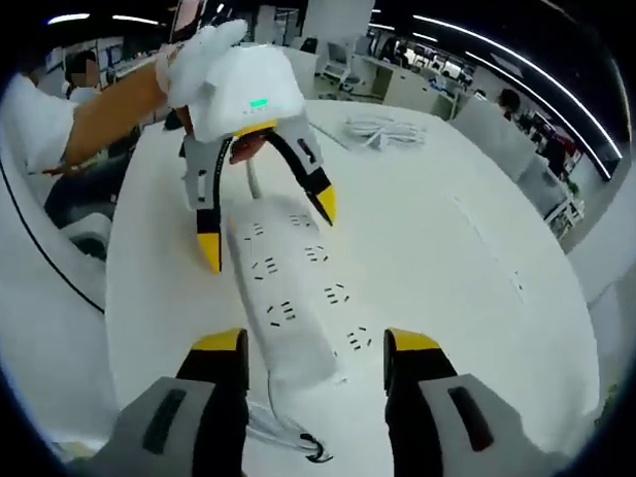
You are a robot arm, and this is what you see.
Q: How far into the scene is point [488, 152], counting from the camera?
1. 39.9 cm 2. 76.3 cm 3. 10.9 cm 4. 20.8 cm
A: 2
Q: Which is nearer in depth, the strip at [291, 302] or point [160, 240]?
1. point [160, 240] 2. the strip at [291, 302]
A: 2
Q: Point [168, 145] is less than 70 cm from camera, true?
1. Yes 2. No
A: 1
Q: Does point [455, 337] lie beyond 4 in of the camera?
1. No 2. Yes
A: 2
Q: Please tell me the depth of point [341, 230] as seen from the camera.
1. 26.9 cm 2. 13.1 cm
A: 1
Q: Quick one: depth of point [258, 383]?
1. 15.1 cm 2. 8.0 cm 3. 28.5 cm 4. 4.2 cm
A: 1
